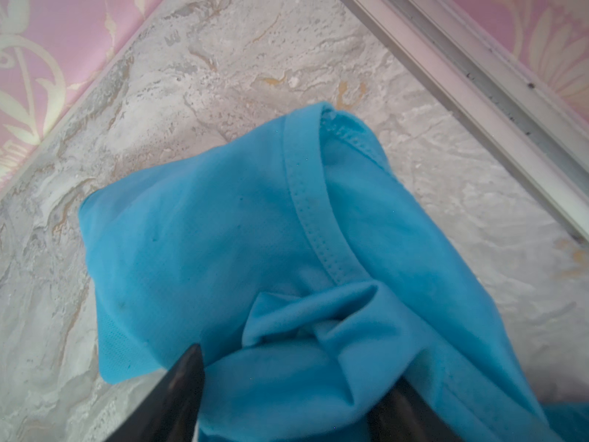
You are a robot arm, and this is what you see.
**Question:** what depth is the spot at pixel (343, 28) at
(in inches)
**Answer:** 5.1

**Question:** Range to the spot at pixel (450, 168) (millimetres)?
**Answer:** 116

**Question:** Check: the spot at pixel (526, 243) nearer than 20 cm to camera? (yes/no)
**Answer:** Yes.

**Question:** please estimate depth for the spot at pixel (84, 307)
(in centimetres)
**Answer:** 15.9

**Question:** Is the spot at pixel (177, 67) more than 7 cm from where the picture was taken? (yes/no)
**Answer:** Yes.

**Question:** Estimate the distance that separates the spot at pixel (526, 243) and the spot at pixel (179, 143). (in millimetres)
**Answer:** 180

